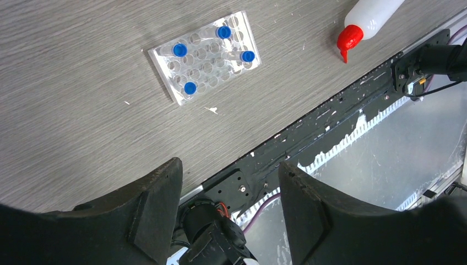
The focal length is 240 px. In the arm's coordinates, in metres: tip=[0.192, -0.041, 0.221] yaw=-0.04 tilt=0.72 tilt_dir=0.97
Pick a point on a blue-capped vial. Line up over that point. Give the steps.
Blue-capped vial: at (177, 51)
Spot straight below the gripper: (167, 108)
Error right in the picture ≈ 0.000 m
Error up in the picture ≈ 0.073 m
Picture right, in the arm's axes = (cos(yaw), sin(yaw)) = (cos(-0.04), sin(-0.04)) = (0.999, -0.040)
Picture up, in the arm's axes = (-sin(yaw), cos(yaw)) = (0.040, 0.999)
Move = error right × picture right + error up × picture up = 0.000 × (0.999, -0.040) + 0.073 × (0.040, 0.999) = (0.003, 0.073) m
Goal = tip + move = (0.192, -0.041) + (0.003, 0.073) = (0.195, 0.032) m
Distance to move = √(0.003² + 0.073²) = 0.073 m
Lined up before the move (within 0.02 m)? 0.073 ≥ 0.02, so no
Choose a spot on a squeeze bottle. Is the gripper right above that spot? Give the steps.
Squeeze bottle: at (372, 12)
Spot straight below the gripper: (167, 108)
Error right in the picture ≈ 0.329 m
Error up in the picture ≈ 0.142 m
Picture right, in the arm's axes = (cos(yaw), sin(yaw)) = (cos(-0.04), sin(-0.04)) = (0.999, -0.040)
Picture up, in the arm's axes = (-sin(yaw), cos(yaw)) = (0.040, 0.999)
Move = error right × picture right + error up × picture up = 0.329 × (0.999, -0.040) + 0.142 × (0.040, 0.999) = (0.334, 0.129) m
Goal = tip + move = (0.192, -0.041) + (0.334, 0.129) = (0.526, 0.088) m
Distance to move = √(0.334² + 0.129²) = 0.358 m
Lined up (within 0.02 m)? 0.358 ≥ 0.02, so no
